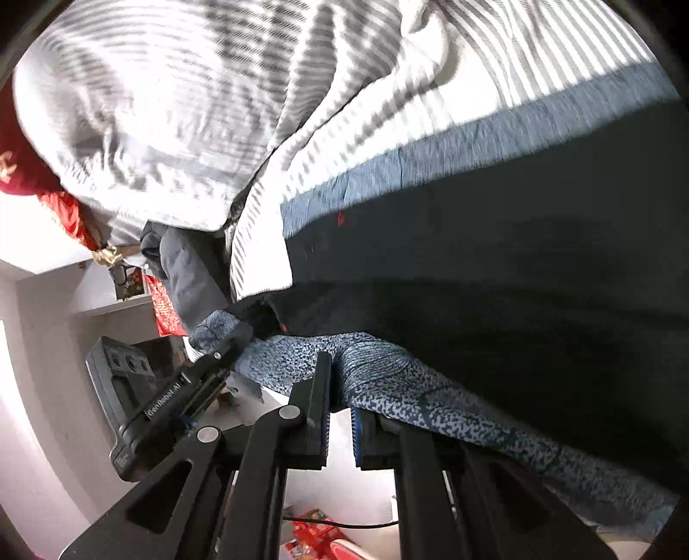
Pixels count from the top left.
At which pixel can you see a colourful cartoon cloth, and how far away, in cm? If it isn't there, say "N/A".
N/A
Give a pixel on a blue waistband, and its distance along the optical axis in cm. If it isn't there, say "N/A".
(431, 168), 19.5 centimeters
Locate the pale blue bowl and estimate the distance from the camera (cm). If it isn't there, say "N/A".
N/A
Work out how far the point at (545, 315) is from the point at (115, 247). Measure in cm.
About 140.8 centimeters.
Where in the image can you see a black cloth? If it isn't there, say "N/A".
(517, 280)
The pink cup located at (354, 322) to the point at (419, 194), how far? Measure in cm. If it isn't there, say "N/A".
N/A
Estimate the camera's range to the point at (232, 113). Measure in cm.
27.5 centimeters.
